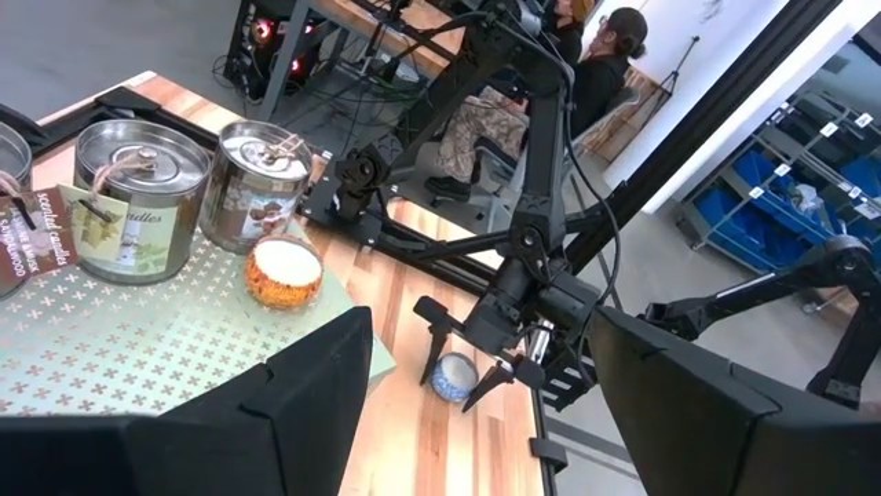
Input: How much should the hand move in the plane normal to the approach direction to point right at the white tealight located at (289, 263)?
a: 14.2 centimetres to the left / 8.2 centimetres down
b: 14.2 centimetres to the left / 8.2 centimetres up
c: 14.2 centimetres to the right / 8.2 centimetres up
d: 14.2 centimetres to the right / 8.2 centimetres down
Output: a
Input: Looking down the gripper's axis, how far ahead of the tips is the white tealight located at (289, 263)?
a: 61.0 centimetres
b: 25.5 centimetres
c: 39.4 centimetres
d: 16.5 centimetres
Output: b
